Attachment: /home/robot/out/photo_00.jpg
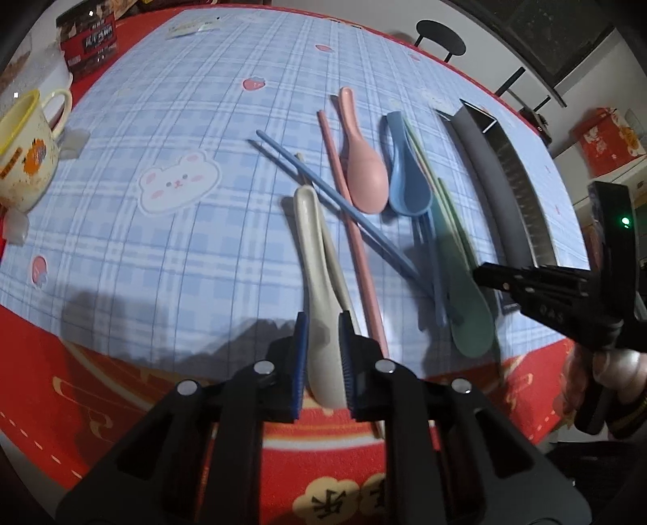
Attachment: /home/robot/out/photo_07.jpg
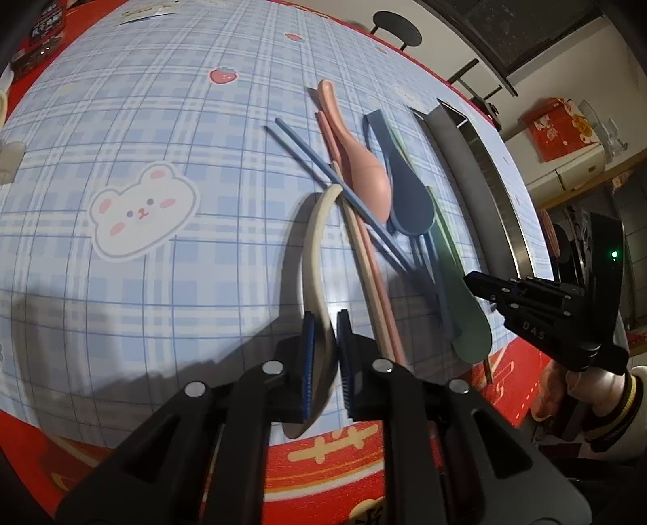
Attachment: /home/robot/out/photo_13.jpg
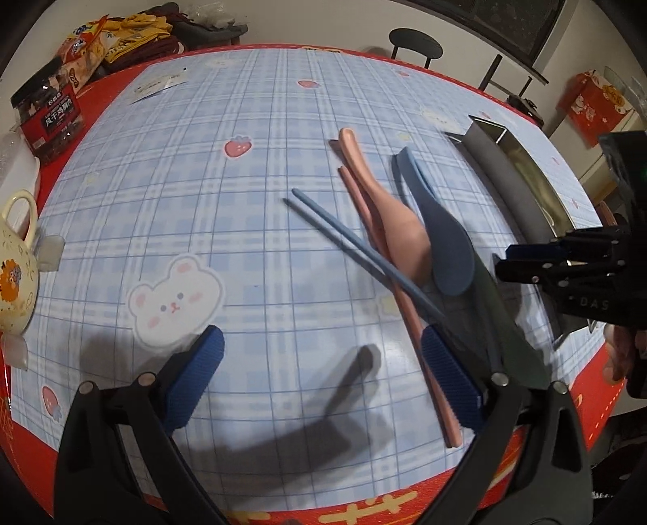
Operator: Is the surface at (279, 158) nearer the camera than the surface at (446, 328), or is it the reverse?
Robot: surface at (446, 328)
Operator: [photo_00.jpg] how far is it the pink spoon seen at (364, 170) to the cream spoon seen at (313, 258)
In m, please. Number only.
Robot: 0.085
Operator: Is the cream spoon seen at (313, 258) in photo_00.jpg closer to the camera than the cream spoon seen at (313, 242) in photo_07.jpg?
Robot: Nope.
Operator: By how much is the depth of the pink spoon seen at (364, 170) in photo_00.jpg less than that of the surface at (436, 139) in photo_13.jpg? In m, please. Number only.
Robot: 0.067
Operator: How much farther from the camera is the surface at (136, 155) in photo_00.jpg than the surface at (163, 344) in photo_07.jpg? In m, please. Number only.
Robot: 0.054
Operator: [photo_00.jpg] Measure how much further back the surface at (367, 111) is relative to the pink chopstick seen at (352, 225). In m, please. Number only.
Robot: 0.056
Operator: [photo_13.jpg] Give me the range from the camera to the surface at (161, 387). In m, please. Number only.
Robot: 0.062
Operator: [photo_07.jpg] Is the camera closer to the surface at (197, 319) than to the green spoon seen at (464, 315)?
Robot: Yep.
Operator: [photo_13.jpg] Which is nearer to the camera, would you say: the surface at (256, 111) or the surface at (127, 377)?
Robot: surface at (127, 377)
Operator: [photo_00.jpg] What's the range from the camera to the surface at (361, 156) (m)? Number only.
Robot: 0.191
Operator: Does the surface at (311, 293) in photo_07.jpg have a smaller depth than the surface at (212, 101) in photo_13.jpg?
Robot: Yep.
